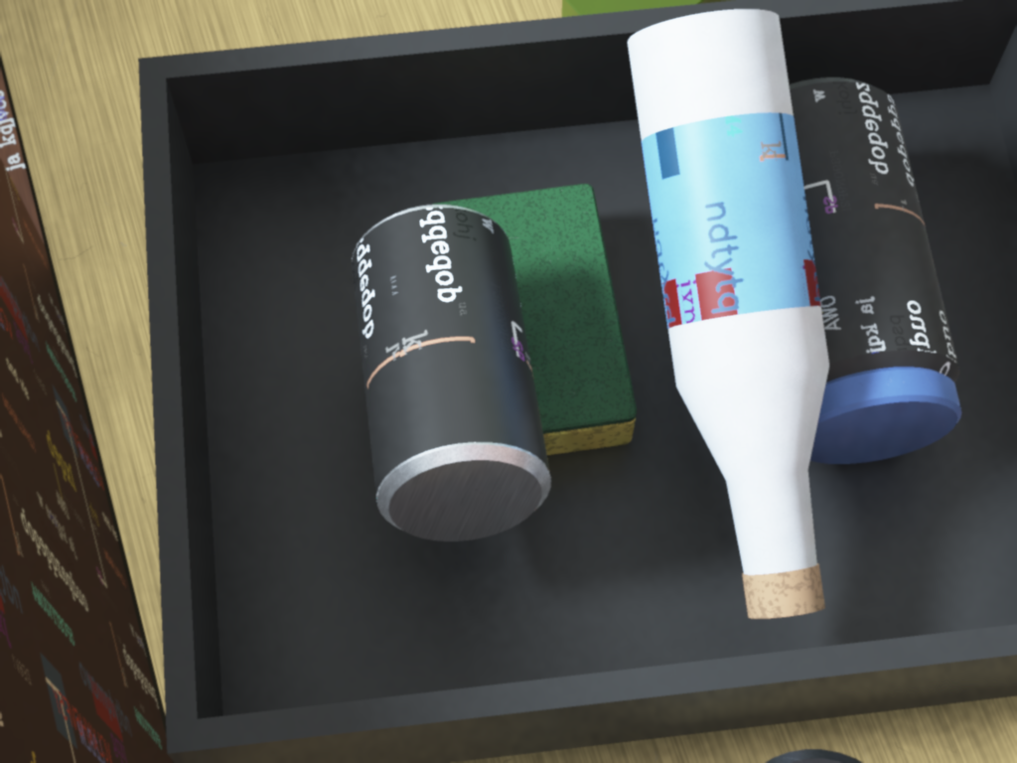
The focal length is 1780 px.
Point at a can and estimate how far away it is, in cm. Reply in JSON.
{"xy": [448, 376], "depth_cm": 65.8}
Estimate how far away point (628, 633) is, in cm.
73.5
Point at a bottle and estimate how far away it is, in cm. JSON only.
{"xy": [739, 279], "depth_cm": 66.8}
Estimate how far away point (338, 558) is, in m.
0.748
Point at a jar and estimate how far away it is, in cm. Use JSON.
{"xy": [872, 278], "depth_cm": 71.5}
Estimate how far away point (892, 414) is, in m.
0.711
